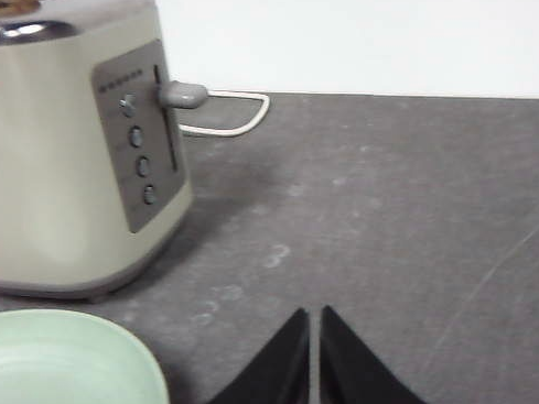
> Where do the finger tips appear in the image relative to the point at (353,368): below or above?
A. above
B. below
A
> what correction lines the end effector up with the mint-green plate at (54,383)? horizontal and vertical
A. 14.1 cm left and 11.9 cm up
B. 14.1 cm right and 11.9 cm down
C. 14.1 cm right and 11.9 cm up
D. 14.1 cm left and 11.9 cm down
D
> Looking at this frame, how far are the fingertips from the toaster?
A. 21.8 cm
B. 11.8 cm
A
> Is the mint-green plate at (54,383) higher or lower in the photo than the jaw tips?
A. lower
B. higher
A
